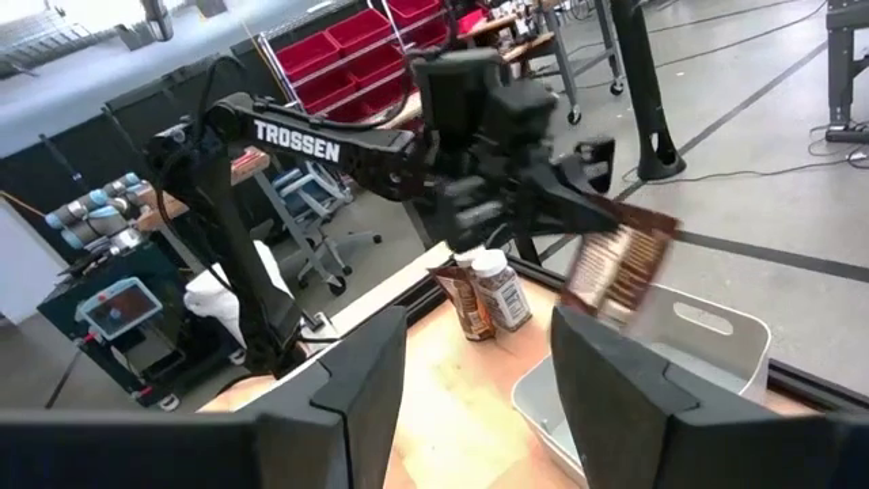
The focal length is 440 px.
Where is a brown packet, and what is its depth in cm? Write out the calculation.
Location: (454, 280)
Edges: (445, 266), (486, 339)
Apparent span = sqrt((486 - 445)**2 + (339 - 266)**2) = 84 px
Physical span ~ 11.6 cm
Distance from the camera = focal length * physical span / apparent span = 440 * 11.6 / 84 = 60.8 cm
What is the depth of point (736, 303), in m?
1.490
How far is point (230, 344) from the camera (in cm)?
243.5
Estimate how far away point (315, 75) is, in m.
3.539
